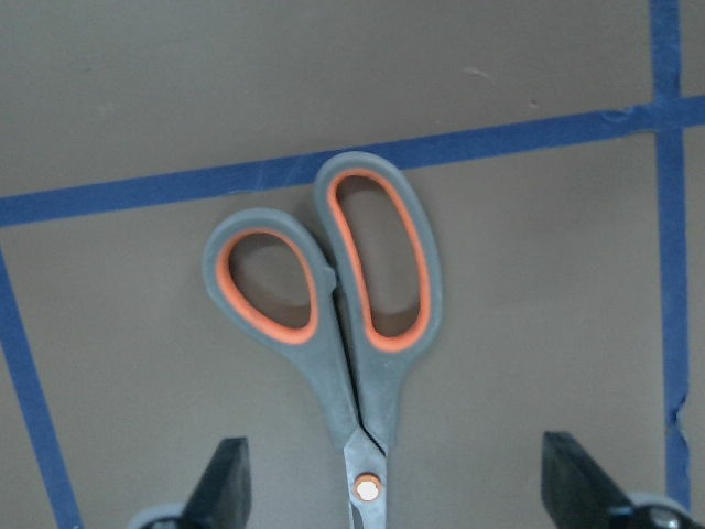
whats the distance to the handle seen at x=382, y=358 from the gripper fingers
1) 31mm 2) 67mm
Answer: 1
